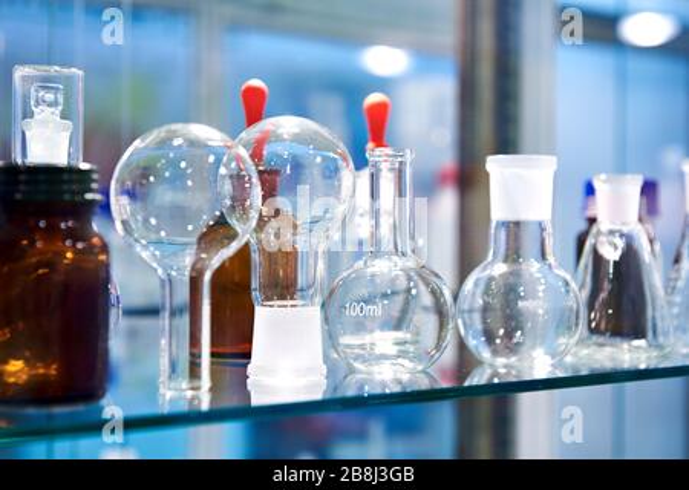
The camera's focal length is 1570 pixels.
width of the clear glass flask seen at (389, 285) in scene: 2in
the glass flask seen at (175, 222) grasp width: 2in
distance the clear glass flask seen at (389, 285) to the glass flask seen at (175, 222): 5in
closer one (the conical flask seen at (620, 282), the glass flask seen at (175, 222)): the glass flask
the conical flask seen at (620, 282) long side: 4in
the clear glass flask seen at (389, 285) estimated length: 4in
